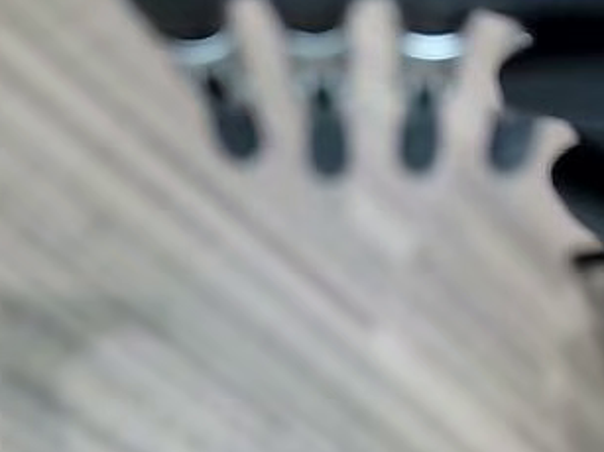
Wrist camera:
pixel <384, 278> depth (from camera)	19.4 in
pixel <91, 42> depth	16.9 in
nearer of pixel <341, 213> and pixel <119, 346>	Pixel <119, 346>
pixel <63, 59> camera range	16.5 in
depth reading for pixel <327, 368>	17.3 in
